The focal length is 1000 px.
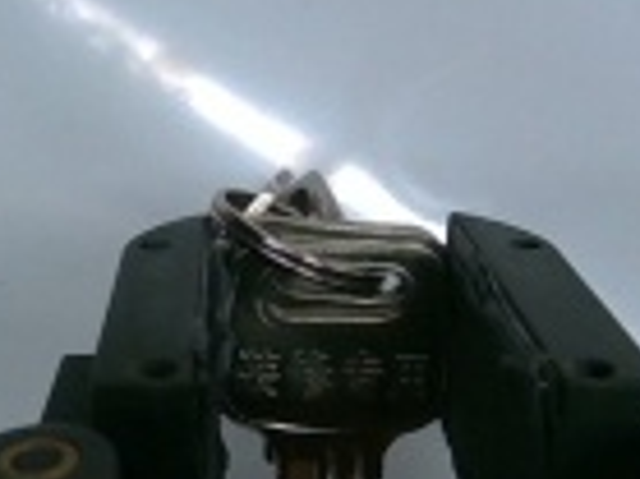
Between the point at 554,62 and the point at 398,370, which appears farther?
the point at 554,62

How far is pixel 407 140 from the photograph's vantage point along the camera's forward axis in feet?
0.440

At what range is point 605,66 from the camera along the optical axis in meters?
0.137

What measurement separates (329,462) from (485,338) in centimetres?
2.1

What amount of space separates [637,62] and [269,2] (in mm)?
50

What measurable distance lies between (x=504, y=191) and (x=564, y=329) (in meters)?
0.052

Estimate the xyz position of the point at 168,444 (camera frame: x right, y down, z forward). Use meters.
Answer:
(-0.012, 0.016, 0.076)

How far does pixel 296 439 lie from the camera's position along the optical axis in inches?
3.87

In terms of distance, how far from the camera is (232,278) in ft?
0.329

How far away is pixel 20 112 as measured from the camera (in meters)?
0.131

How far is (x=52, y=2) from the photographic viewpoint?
0.438 ft

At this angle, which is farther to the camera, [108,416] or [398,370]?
[398,370]

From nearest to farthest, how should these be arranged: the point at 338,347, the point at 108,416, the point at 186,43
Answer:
the point at 108,416
the point at 338,347
the point at 186,43

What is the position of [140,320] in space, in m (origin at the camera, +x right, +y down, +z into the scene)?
(-0.015, 0.007, 0.084)

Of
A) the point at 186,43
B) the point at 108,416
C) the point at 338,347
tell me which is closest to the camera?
the point at 108,416

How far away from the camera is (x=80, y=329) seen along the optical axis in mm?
128

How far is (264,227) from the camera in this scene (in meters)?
0.103

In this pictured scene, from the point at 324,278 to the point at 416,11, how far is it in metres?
0.052

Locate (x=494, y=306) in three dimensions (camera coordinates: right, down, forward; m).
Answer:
(0.015, 0.006, 0.090)

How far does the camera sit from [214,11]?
135 millimetres

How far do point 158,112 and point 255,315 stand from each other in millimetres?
44

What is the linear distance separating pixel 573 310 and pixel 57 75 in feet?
0.255

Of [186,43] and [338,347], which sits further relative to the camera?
[186,43]
